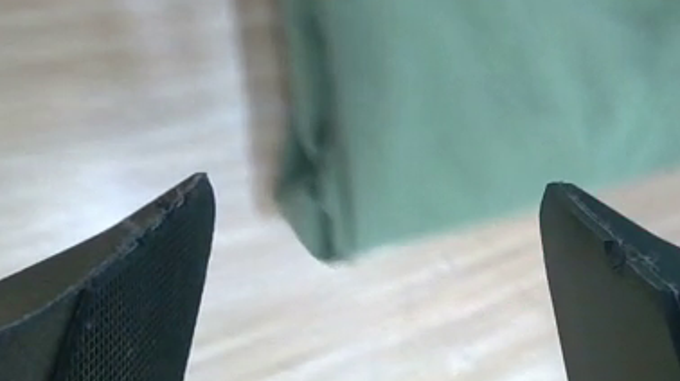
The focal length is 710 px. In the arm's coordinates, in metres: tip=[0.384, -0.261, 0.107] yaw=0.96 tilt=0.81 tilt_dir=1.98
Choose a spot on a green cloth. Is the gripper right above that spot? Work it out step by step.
Green cloth: at (513, 17)
Spot straight below the gripper: (242, 109)
Gap right in the image ≈ 0.081 m
Gap up in the image ≈ 0.030 m
Image right, in the arm's axes = (cos(yaw), sin(yaw)) = (cos(0.96), sin(0.96)) = (0.574, 0.819)
Image up, in the arm's axes = (-sin(yaw), cos(yaw)) = (-0.819, 0.574)
Move = gap right × image right + gap up × image up = 0.081 × (0.574, 0.819) + 0.030 × (-0.819, 0.574) = (0.022, 0.084) m
Target = tip + move = (0.384, -0.261) + (0.022, 0.084) = (0.406, -0.177) m
Length of the move = √(0.022² + 0.084²) = 0.087 m
Lined up (within 0.02 m)? 0.087 ≥ 0.02, so no
